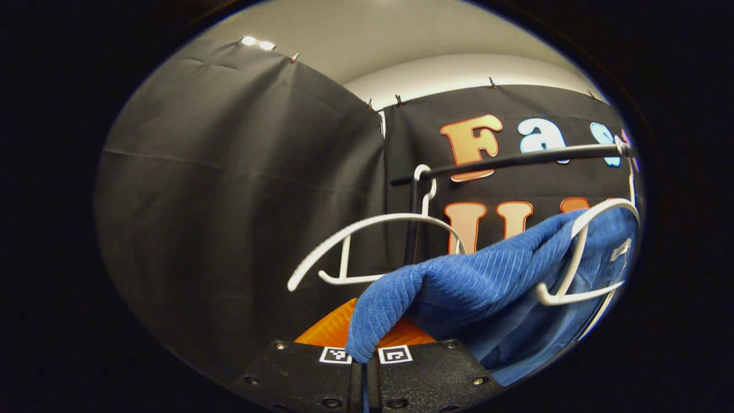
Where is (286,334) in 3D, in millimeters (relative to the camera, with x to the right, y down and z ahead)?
(-272, 482, 437)

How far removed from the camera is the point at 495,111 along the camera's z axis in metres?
0.532

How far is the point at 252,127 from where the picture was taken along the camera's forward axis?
425mm

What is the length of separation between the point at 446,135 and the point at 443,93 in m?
0.341

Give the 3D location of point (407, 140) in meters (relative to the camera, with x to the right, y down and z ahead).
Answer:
(0.207, -0.398, 0.852)

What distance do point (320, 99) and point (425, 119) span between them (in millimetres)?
520

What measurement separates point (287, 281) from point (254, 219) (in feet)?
0.777

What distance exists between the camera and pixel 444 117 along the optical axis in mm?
711

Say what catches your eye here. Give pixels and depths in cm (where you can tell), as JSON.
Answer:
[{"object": "black rail", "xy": [516, 162], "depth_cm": 15.0}, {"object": "white hanger", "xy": [573, 258]}, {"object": "blue ribbed garment", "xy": [487, 275]}]

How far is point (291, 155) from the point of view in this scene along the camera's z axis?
543 mm

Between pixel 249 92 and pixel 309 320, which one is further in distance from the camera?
pixel 309 320

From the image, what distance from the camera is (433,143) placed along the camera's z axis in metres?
0.739

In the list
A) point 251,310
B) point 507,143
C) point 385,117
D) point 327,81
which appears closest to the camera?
point 251,310

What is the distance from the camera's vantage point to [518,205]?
1.469 ft

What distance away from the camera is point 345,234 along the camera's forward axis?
17.8 cm

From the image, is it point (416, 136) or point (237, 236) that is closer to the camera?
point (237, 236)

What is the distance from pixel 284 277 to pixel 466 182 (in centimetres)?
72.4

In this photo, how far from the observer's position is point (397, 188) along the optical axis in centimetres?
82.1
